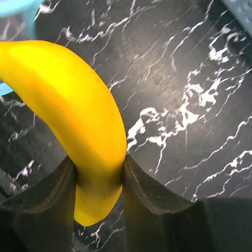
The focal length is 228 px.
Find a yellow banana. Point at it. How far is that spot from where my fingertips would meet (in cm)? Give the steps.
Where the fingertips would meet: at (99, 157), depth ≈ 14.9 cm
Yellow banana: at (63, 100), depth ≈ 10.3 cm
Ahead = object depth − fingertip depth = 10.3 − 14.9 = -4.6 cm
Right of the fingertips ≈ -1.6 cm
Down from the fingertips ≈ -3.2 cm
Total distance = √(ahead² + right² + down²) = √((-4.6)² + (-1.6)² + (-3.2)²) = 5.8 cm
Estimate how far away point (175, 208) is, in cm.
6.6
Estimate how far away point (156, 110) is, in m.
0.30
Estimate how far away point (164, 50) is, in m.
0.28
